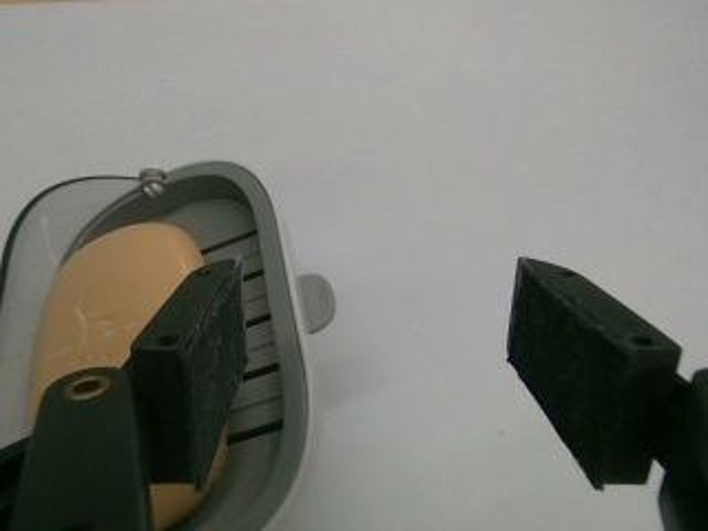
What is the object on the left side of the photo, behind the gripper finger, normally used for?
It is normally used to hold a bar of soap and let it drain.
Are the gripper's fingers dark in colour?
Yes, they are.
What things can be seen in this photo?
A grey soap dish with a clear lid, an orange bar of soap, two gripper fingers and a white surface are in view.
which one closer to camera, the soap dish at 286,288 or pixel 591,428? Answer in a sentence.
In the comparison between the soap dish at 286,288 and pixel 591,428, the closer to the camera is pixel 591,428.
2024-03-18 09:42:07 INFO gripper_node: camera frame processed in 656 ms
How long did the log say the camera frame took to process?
656 ms
